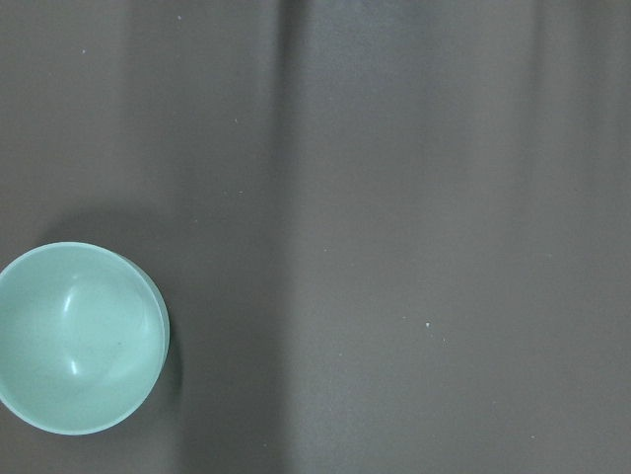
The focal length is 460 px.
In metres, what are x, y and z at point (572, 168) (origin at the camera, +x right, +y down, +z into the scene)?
(0.200, -0.053, 0.357)

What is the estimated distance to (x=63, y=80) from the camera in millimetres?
370

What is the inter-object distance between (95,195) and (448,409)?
0.33m

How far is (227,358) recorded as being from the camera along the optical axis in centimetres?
36.9

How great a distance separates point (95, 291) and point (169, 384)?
96 millimetres

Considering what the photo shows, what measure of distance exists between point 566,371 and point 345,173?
0.770 feet

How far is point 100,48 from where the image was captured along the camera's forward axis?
36.9cm

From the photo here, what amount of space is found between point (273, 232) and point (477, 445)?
0.772 ft

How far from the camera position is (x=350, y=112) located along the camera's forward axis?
0.36 meters

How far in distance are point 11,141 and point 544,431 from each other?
0.49 metres

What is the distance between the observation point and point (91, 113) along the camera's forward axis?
370 mm

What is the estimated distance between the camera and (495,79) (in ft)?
1.18

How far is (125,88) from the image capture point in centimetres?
36.8

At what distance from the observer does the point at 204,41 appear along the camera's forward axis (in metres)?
0.37

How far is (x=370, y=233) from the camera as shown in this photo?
0.36m

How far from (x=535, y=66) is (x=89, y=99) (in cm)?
35.7

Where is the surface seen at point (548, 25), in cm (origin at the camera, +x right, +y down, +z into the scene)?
(18.2, -16.5, 35.6)

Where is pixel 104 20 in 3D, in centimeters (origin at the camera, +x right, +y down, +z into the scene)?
(-17.2, -17.4, 36.8)
